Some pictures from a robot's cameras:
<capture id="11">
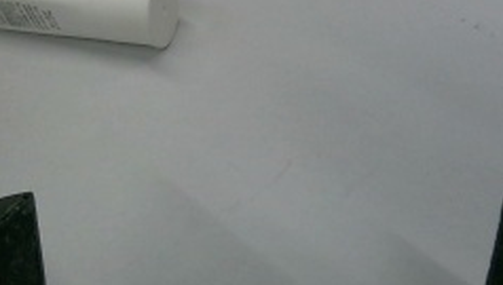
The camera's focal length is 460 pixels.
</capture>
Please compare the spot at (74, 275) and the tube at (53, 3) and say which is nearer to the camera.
the spot at (74, 275)
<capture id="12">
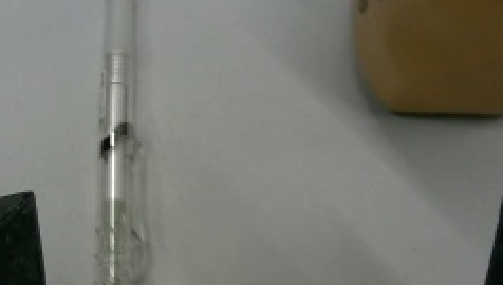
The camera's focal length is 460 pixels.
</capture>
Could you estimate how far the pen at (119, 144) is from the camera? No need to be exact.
approx. 16cm
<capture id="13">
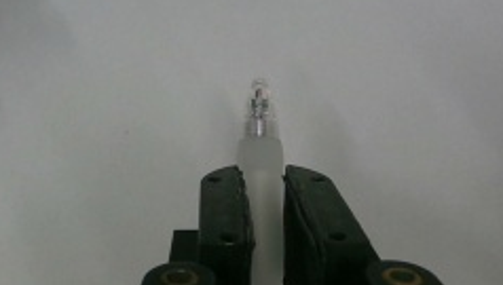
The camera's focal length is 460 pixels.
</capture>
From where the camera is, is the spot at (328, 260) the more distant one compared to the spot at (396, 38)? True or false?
false
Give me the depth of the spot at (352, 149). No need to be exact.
approx. 14cm
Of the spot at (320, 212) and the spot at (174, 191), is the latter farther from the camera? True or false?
true
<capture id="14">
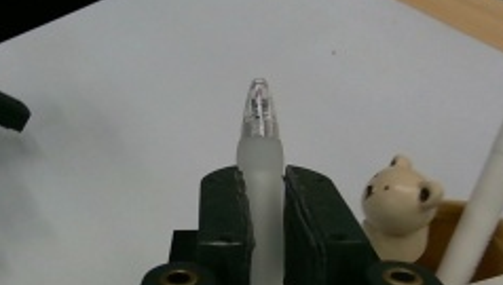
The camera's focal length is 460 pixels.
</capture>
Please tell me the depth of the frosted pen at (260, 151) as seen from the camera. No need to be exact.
approx. 9cm
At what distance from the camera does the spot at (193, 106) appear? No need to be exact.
approx. 36cm
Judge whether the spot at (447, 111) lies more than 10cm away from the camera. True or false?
true
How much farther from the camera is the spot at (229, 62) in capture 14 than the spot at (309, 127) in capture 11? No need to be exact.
25cm
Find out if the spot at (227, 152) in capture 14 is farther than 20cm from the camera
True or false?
true
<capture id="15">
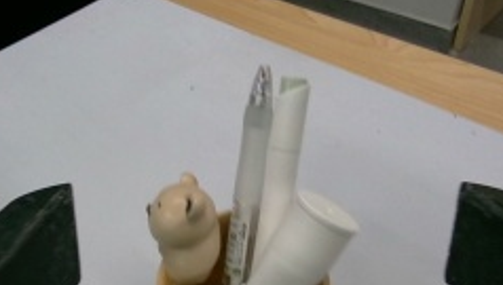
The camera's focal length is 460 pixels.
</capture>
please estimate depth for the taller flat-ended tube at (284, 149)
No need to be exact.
approx. 18cm
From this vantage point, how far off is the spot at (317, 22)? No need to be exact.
approx. 50cm
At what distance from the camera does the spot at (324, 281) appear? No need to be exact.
approx. 17cm
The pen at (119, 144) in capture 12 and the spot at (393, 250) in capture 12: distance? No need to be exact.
approx. 10cm
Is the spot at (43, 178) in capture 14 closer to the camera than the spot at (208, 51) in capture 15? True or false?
true
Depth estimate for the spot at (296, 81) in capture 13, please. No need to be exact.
approx. 15cm
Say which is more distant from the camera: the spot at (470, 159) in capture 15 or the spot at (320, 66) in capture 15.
the spot at (320, 66) in capture 15
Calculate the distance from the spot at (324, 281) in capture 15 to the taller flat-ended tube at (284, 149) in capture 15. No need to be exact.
approx. 5cm
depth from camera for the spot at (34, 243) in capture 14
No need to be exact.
approx. 28cm
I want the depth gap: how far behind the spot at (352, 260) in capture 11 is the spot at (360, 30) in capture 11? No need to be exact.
approx. 4cm
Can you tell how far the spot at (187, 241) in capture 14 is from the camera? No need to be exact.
approx. 9cm
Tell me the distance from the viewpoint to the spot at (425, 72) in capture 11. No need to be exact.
approx. 15cm
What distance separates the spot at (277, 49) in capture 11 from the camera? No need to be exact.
approx. 16cm
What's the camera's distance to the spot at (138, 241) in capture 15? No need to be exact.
approx. 28cm
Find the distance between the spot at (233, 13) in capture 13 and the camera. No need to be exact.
approx. 16cm
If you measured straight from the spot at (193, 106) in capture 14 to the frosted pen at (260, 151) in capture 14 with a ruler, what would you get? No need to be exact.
approx. 27cm
